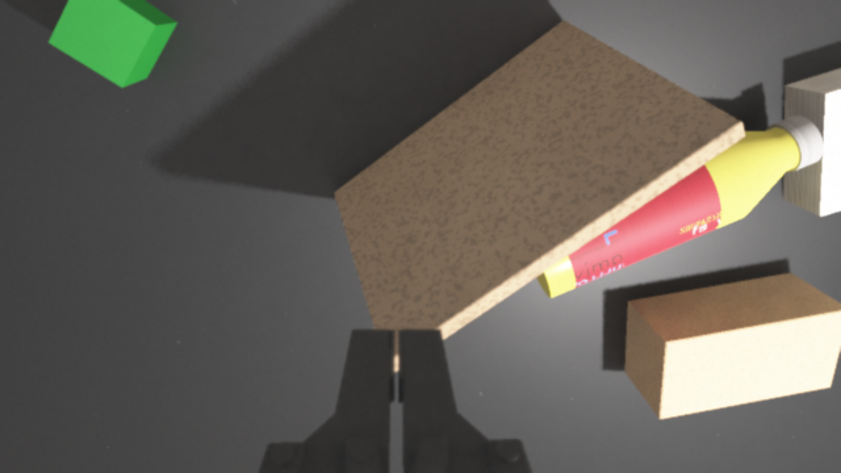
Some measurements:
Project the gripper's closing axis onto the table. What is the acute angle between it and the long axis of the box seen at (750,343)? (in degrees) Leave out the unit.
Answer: 8
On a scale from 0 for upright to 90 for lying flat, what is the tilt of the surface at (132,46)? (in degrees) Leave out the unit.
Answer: 90
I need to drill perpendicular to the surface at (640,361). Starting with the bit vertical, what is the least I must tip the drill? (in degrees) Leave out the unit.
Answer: 90
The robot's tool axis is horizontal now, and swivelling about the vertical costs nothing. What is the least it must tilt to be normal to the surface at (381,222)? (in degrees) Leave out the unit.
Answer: 16
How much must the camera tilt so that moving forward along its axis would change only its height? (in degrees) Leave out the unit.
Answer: 25
